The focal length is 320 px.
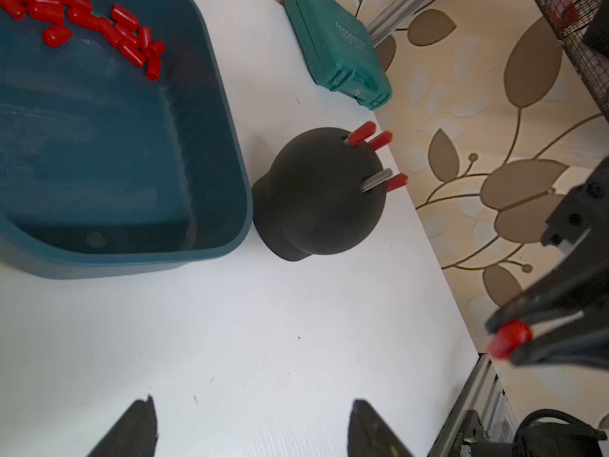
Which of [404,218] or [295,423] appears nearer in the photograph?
[295,423]

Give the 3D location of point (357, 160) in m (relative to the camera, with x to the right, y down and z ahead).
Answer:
(0.043, -0.055, 0.287)

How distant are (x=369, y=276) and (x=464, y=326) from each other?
33.1 cm

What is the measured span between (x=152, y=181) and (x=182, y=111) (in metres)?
0.07

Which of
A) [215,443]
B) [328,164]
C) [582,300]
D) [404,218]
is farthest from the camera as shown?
[404,218]

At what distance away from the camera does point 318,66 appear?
564mm

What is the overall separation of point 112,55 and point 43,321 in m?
0.22

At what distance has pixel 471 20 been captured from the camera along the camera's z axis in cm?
73.0

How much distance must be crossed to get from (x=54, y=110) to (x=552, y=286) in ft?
1.03

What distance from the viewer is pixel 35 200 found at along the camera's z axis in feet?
0.58

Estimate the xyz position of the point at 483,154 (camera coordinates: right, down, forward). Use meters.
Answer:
(0.361, -0.143, 0.729)

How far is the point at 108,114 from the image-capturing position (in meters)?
0.24

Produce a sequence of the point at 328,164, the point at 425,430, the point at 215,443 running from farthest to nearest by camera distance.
the point at 425,430 > the point at 328,164 > the point at 215,443

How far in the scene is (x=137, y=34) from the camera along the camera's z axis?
27.8cm

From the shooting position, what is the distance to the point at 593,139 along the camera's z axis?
0.64 meters

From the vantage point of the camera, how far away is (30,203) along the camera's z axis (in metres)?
0.17

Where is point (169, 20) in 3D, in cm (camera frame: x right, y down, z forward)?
(-12.7, -18.2, 28.1)

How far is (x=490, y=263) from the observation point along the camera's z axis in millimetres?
729

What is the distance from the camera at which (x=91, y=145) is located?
0.706 feet

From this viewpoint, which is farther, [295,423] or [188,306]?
[295,423]

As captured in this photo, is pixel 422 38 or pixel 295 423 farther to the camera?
pixel 422 38

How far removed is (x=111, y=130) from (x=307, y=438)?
295mm

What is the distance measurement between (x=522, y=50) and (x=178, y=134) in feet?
2.31
